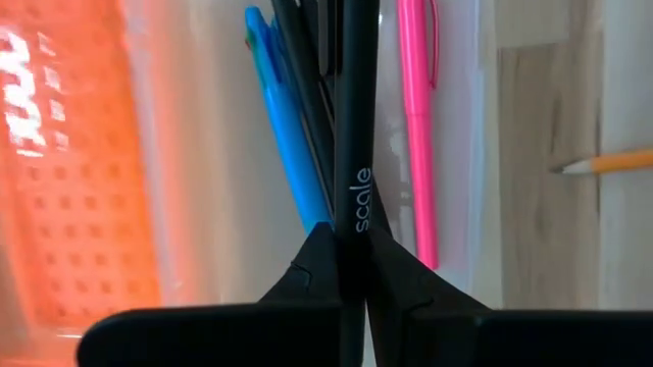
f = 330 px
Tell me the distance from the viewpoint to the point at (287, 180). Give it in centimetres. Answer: 16.7 centimetres.
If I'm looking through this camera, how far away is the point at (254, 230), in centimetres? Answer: 17.3 centimetres.
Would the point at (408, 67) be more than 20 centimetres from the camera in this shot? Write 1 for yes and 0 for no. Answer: 0
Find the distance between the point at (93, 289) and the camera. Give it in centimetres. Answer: 19.0 centimetres.
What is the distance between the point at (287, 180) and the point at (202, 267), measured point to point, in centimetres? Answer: 6.7 centimetres.
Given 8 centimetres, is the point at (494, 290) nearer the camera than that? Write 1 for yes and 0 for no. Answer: 0
